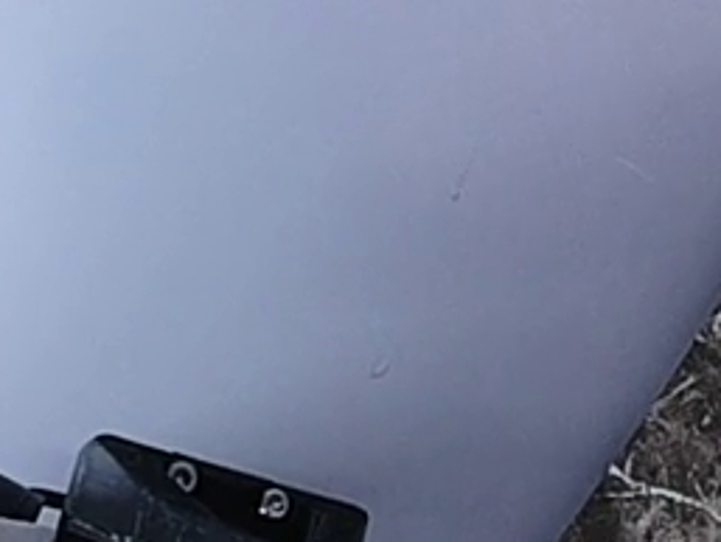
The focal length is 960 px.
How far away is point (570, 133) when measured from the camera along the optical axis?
708mm

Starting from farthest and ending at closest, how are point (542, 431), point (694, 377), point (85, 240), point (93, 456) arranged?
point (542, 431), point (694, 377), point (85, 240), point (93, 456)

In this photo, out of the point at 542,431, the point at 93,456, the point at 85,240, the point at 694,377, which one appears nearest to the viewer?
the point at 93,456

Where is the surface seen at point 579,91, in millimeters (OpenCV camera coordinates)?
(165, -135, 705)

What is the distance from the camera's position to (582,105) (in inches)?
27.83

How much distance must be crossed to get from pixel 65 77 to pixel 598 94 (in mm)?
389

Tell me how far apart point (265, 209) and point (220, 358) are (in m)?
0.110

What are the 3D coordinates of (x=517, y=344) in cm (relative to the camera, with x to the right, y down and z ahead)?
(12.0, 5.5, 72.6)

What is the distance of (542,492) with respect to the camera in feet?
2.477

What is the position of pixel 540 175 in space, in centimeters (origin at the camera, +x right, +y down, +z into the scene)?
(13.4, -7.1, 70.8)

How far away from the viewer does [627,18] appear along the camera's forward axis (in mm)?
704

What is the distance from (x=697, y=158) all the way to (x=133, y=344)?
0.458 meters

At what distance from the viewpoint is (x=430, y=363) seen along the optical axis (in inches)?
28.06

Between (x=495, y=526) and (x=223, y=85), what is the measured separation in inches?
15.85

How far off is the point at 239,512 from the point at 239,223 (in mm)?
477

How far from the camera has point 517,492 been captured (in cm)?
74.9

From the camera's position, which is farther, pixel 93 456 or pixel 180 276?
pixel 180 276

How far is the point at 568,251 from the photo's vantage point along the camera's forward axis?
72.3 centimetres

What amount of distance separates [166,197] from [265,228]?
0.235ft

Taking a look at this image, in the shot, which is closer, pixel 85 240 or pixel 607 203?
pixel 85 240

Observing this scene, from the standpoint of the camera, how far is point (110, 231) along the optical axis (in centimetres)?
64.1

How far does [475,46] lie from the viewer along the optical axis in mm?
680
